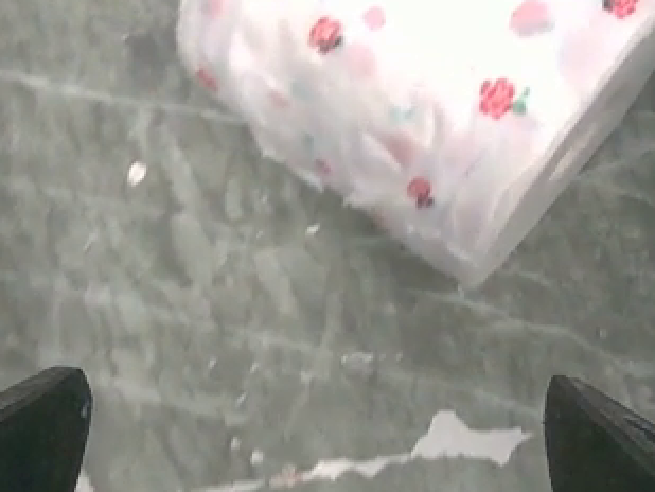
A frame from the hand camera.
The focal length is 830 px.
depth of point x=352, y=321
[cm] 28.7 cm.
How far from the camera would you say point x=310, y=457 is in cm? 27.6 cm.
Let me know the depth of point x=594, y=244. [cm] 28.8 cm.
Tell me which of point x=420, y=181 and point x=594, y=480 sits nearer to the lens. Point x=594, y=480.
